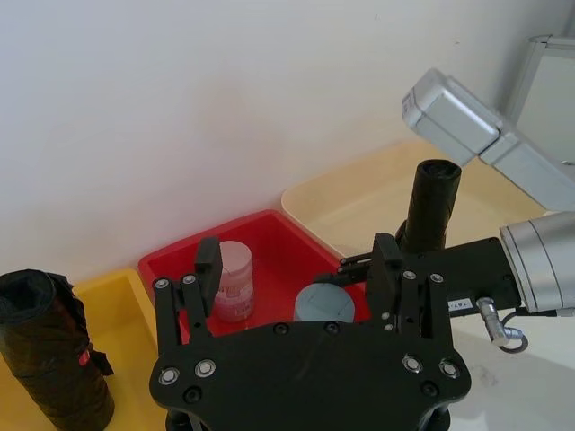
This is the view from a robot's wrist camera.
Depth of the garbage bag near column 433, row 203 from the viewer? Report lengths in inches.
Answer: 13
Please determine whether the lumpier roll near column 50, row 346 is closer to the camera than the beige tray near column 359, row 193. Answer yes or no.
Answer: yes
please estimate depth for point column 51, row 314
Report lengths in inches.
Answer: 9
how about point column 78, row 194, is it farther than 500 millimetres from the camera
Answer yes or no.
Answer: no
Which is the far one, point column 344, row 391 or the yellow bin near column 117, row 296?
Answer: yellow bin near column 117, row 296
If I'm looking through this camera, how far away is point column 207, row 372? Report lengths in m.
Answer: 0.10
